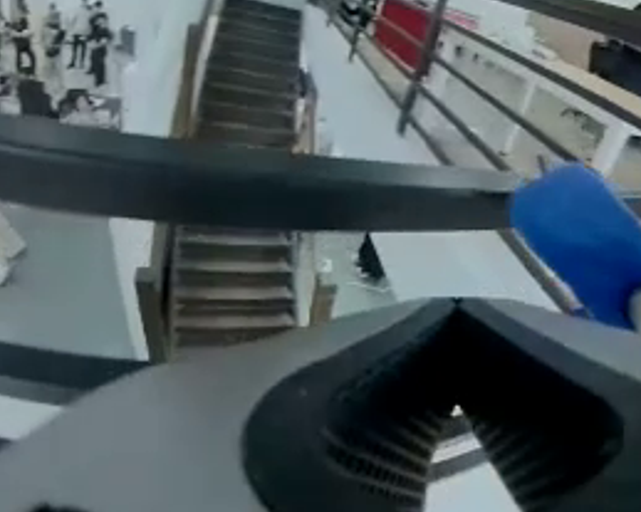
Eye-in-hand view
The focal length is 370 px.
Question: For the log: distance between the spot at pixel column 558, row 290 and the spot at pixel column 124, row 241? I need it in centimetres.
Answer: 264.6 cm

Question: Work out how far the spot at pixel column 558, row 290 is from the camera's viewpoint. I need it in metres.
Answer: 0.949 m

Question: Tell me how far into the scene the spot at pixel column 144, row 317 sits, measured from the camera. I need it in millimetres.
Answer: 3147 mm

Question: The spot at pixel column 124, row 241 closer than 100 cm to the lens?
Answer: no

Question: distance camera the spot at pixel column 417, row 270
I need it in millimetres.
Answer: 1543 mm

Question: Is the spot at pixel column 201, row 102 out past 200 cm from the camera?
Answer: yes

